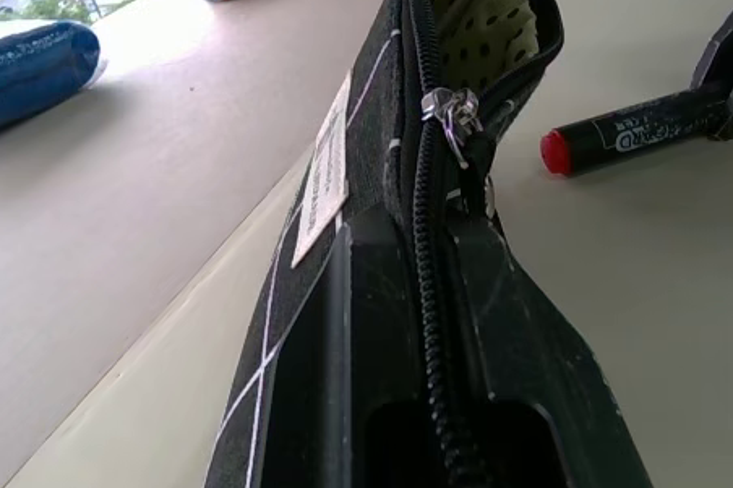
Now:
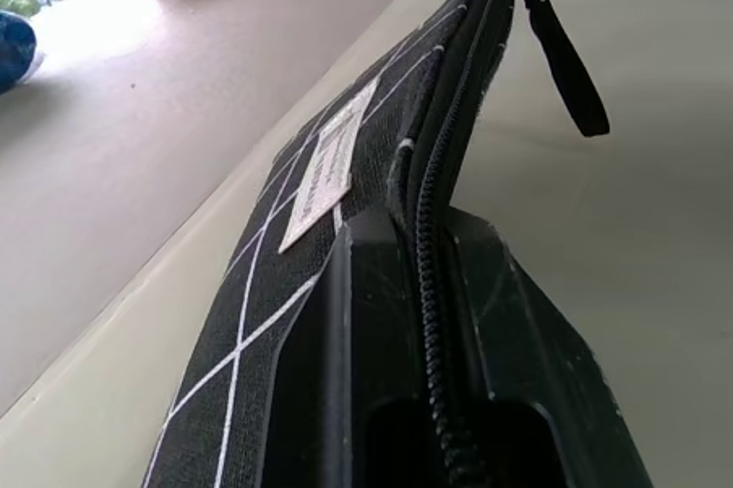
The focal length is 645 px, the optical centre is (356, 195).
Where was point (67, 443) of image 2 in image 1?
[154, 415]
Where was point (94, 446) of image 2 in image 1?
[179, 418]
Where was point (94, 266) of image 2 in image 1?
[167, 257]
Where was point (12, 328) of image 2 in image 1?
[96, 313]
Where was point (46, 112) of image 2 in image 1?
[111, 115]
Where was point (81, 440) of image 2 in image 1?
[167, 412]
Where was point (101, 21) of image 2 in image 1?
[157, 27]
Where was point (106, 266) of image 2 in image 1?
[178, 257]
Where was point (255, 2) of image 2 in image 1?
[304, 5]
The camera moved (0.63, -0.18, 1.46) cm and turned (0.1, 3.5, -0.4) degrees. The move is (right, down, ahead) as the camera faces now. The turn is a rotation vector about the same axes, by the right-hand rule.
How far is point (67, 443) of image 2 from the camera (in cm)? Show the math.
In image 1: (154, 415)
Lens distortion: small
Corrected for the turn = (154, 415) rotated by (-0.1, -3.5, 0.4) degrees = (108, 419)
Parallax in x = 108 - 67 = 41 px
Pixels from centre = 108 - 356 = -248 px
Depth = (focal length · move right - pixels from centre · move ahead) / parallax = (645 · 0.63 - (-248) · 1.46) / 41 = (406.35 - (-362.08)) / 41 = 768.43 / 41 = 18.7 cm
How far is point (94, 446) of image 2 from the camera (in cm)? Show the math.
In image 1: (179, 418)
Lens distortion: small
Corrected for the turn = (179, 418) rotated by (-0.1, -3.5, 0.4) degrees = (134, 422)
Parallax in x = 134 - 94 = 40 px
Pixels from centre = 134 - 356 = -222 px
Depth = (focal length · move right - pixels from centre · move ahead) / parallax = (645 · 0.63 - (-222) · 1.46) / 40 = (406.35 - (-324.12)) / 40 = 730.47 / 40 = 18.3 cm
